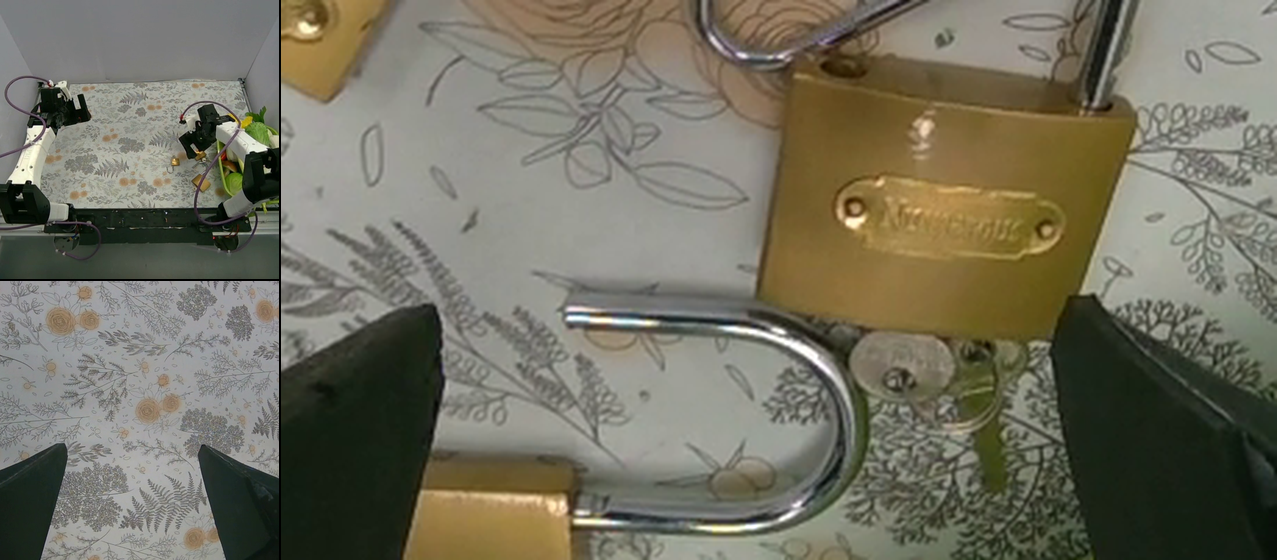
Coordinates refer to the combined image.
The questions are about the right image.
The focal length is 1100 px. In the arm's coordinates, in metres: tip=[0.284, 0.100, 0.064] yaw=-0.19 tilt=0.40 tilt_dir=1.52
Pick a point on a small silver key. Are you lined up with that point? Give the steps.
Small silver key: pixel (914, 368)
Where the gripper would land: (764, 194)
Offset right in the picture ≈ 0.028 m
Offset up in the picture ≈ -0.038 m
Picture right, in the arm's axes = (cos(yaw), sin(yaw)) = (cos(-0.19), sin(-0.19)) = (0.982, -0.189)
Picture up, in the arm's axes = (-sin(yaw), cos(yaw)) = (0.189, 0.982)
Move = offset right × picture right + offset up × picture up = 0.028 × (0.982, -0.189) + (-0.038) × (0.189, 0.982) = (0.020, -0.043) m
Target = tip + move = (0.284, 0.100) + (0.020, -0.043) = (0.304, 0.057) m
Length of the move = √(0.020² + (-0.043)²) = 0.047 m
Lined up (within 0.02 m)? 0.047 ≥ 0.02, so no
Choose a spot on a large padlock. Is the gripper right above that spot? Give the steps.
Large padlock: pixel (956, 221)
Where the gripper would land: (764, 194)
Offset right in the picture ≈ 0.032 m
Offset up in the picture ≈ -0.001 m
Picture right, in the arm's axes = (cos(yaw), sin(yaw)) = (cos(-0.19), sin(-0.19)) = (0.982, -0.189)
Picture up, in the arm's axes = (-sin(yaw), cos(yaw)) = (0.189, 0.982)
Move = offset right × picture right + offset up × picture up = 0.032 × (0.982, -0.189) + (-0.001) × (0.189, 0.982) = (0.031, -0.007) m
Target = tip + move = (0.284, 0.100) + (0.031, -0.007) = (0.315, 0.093) m
Length of the move = √(0.031² + (-0.007)²) = 0.032 m
Lined up (within 0.02 m)? 0.032 ≥ 0.02, so no
